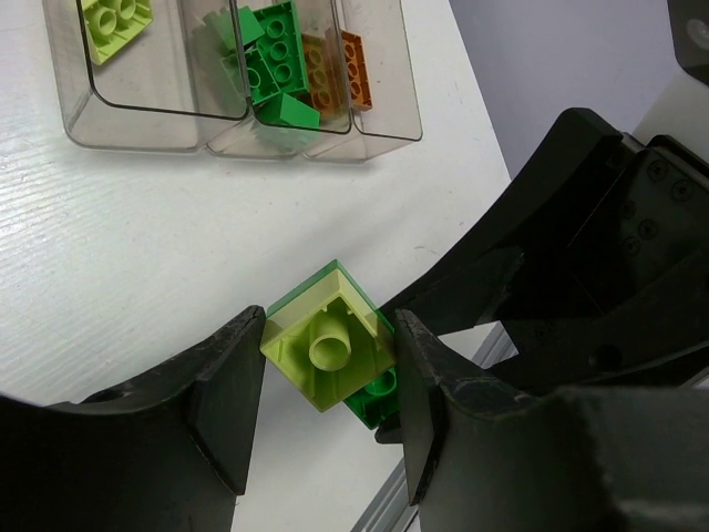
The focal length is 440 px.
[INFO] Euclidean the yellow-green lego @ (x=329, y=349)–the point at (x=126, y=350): 15.0 cm
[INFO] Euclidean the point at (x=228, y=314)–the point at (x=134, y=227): 7.7 cm
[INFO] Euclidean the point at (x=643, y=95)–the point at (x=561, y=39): 11.5 cm
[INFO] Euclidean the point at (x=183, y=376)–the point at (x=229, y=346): 1.9 cm
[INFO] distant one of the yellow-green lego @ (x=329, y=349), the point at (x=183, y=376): The yellow-green lego @ (x=329, y=349)
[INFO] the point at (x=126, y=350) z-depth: 23.8 cm
